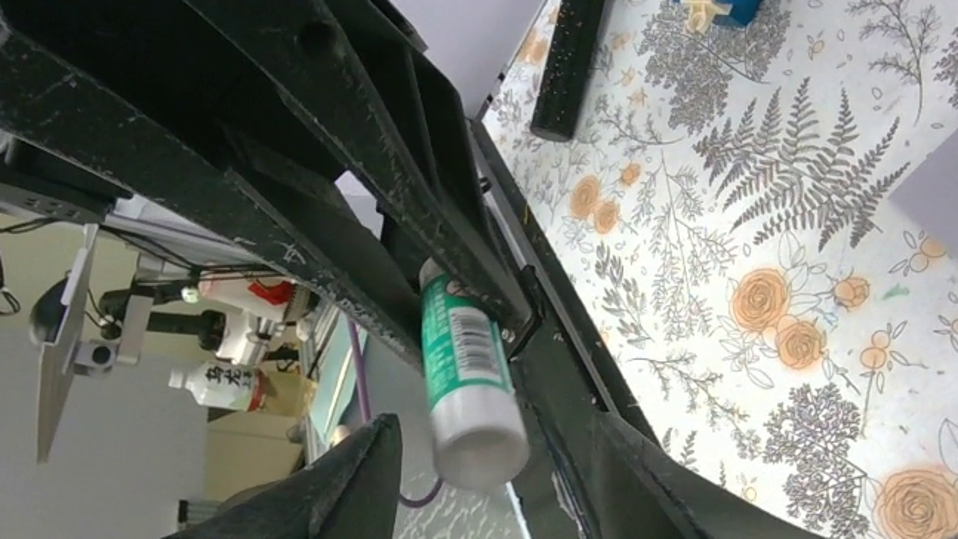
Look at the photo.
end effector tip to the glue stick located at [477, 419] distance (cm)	2.2
